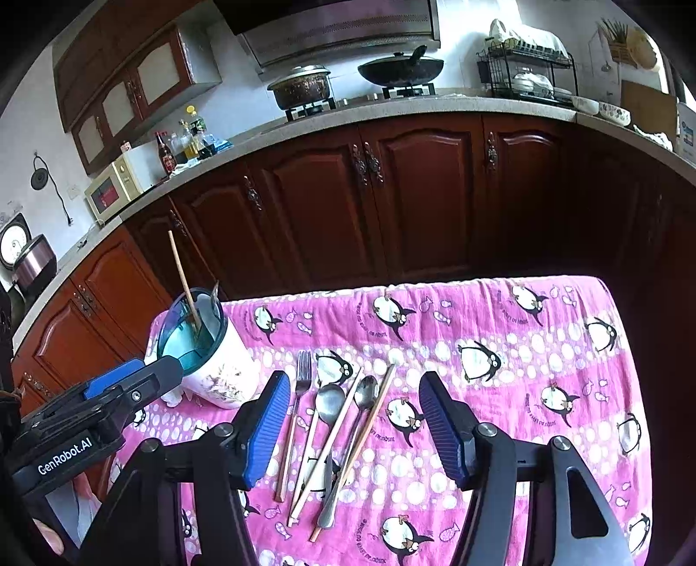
The scene depth at point column 299, row 129 is 68.9 cm.
Of point column 304, row 363 and point column 143, row 322, the one farther from the camera is point column 143, row 322.
Measured from the camera, point column 182, row 452 is 6.8 cm away.
Measured from the camera, the closer of point column 440, row 510 and point column 257, row 486 is point column 440, row 510.
The camera sees point column 470, row 109 at a depth of 58.8 cm.
